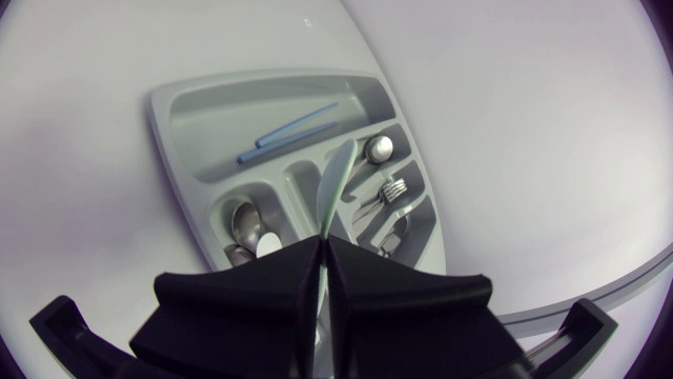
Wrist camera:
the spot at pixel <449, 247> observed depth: 26 in.
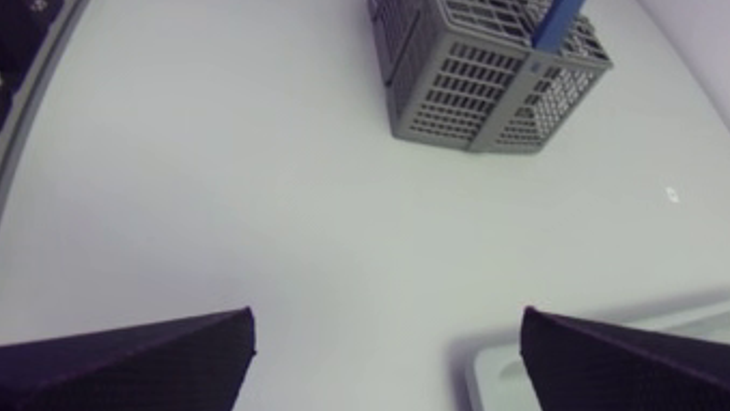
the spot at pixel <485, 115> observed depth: 14 in.
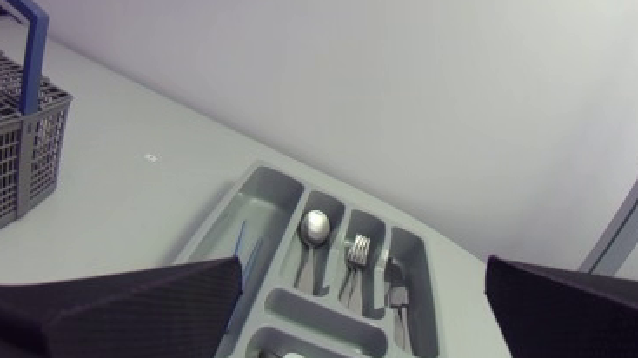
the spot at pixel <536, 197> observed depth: 31 in.
